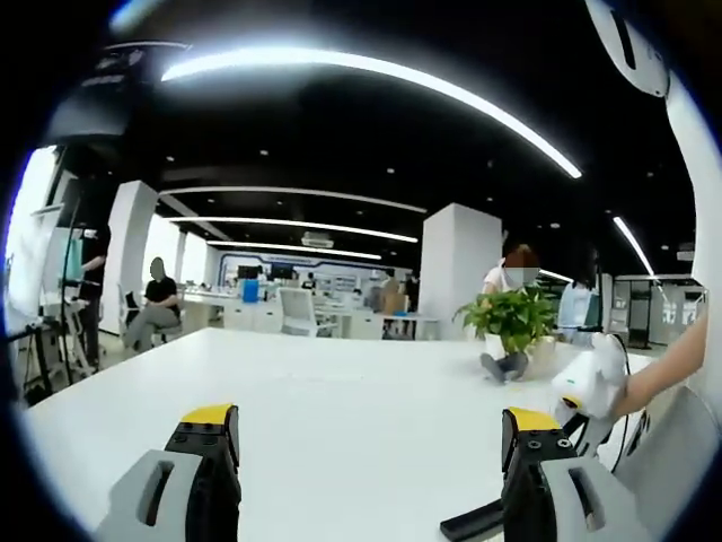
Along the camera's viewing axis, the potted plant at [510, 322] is 2.3 ft out.
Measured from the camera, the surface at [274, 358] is 2.4 ft away.
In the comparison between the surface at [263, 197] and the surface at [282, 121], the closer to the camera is the surface at [282, 121].
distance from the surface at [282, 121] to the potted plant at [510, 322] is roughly 8.2 ft
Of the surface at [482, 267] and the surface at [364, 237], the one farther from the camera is the surface at [364, 237].
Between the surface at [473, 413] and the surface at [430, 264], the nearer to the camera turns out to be the surface at [473, 413].
